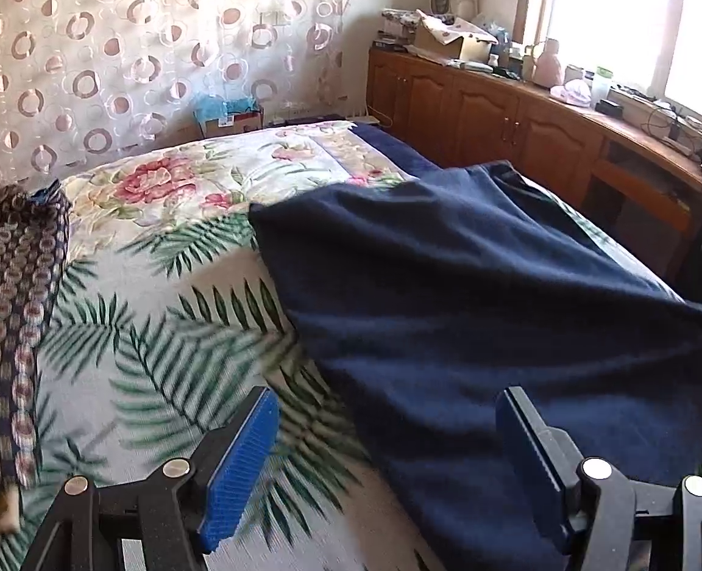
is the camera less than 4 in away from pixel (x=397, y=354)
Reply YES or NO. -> NO
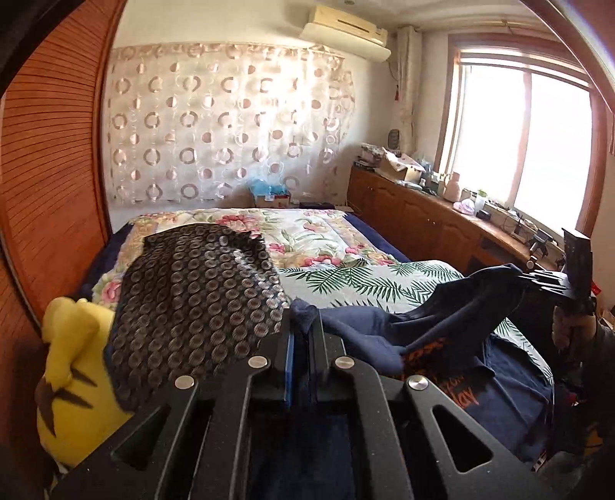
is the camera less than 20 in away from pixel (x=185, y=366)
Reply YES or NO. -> YES
